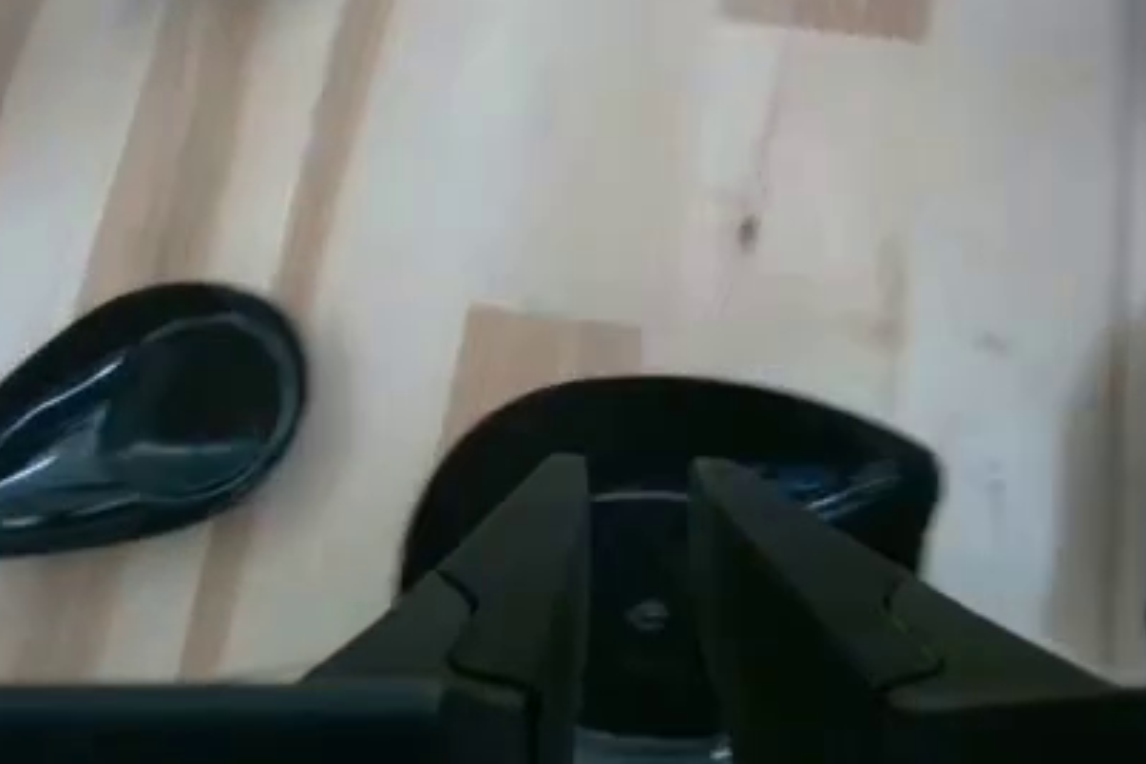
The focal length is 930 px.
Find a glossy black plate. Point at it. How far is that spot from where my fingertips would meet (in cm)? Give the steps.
Where the fingertips would meet: at (643, 494), depth ≈ 10.9 cm
Glossy black plate: at (135, 426), depth ≈ 18.5 cm
Ahead = object depth - fingertip depth = 18.5 - 10.9 = 7.6 cm
Right of the fingertips ≈ -9.4 cm
Down from the fingertips ≈ 0.0 cm
Straight-line distance = sqrt(ahead^2 + right^2 + down^2) = sqrt(7.6^2 + (-9.4)^2 + 0.0^2) = 12.1 cm
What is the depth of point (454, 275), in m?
0.20
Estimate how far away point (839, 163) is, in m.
0.20
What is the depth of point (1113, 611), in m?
0.17
